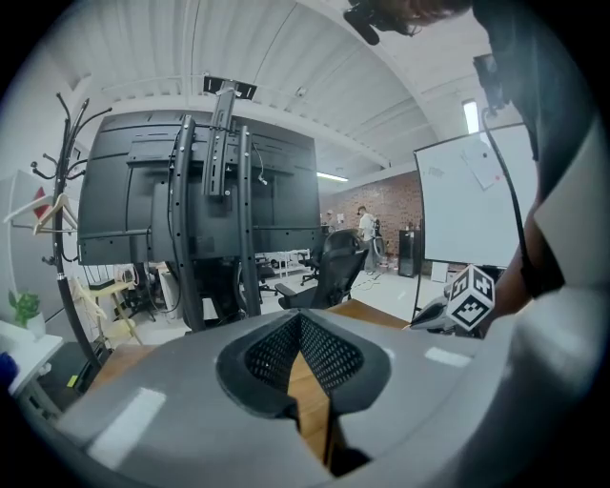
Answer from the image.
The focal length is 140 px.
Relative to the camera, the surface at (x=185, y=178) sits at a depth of 13.7 in.
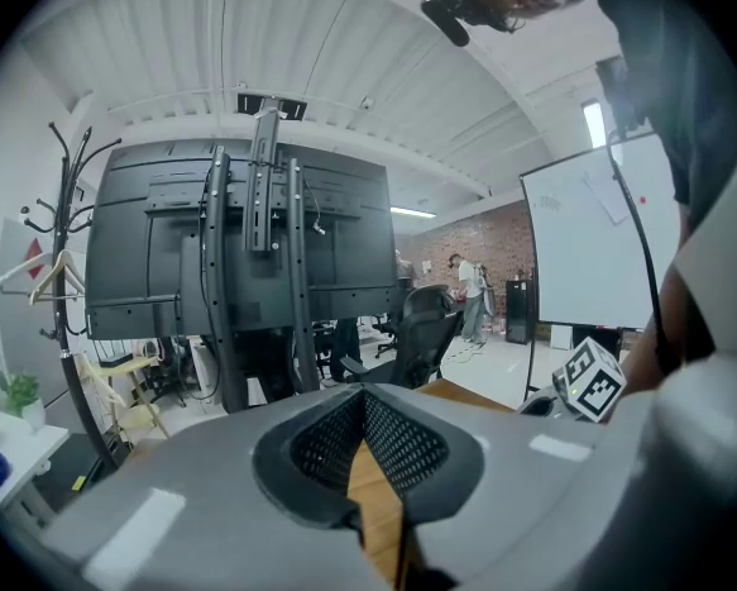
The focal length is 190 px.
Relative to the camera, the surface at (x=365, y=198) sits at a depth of 28.2 in.
